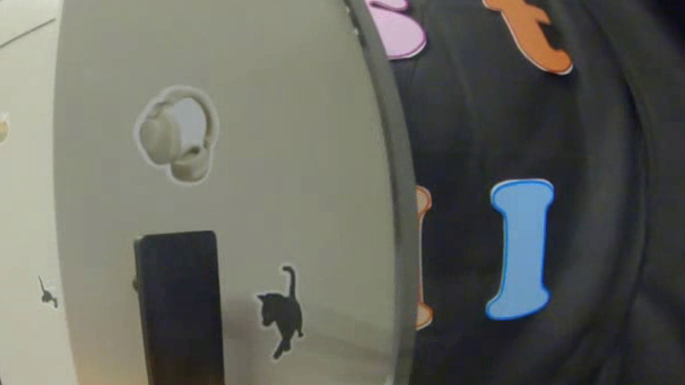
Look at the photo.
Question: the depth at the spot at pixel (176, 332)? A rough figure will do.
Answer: 10 cm

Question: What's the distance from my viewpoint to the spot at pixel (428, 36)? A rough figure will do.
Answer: 72 cm

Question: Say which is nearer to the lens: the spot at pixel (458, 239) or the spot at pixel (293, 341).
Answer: the spot at pixel (293, 341)

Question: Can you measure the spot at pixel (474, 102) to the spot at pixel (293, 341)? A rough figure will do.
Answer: 70 cm

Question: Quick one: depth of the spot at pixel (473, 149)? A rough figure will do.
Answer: 68 cm

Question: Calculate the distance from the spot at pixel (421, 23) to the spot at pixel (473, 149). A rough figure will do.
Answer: 33 cm

